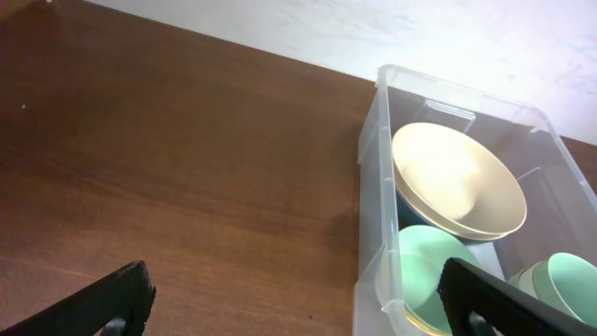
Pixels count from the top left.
Operator: Find the depth of the pale green bowl at [430, 245]. Give it in centimeters.
Robot: Roughly 36.5 centimeters.
Operator: What lateral offset do the fingertips have to make up to be aligned with the pale green bowl at [430, 245] (centimeters)?
Robot: Estimate: 16.0 centimeters to the right.
